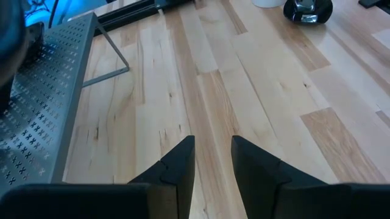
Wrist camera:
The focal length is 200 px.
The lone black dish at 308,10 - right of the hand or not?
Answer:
yes
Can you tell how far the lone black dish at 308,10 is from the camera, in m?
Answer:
around 0.371 m
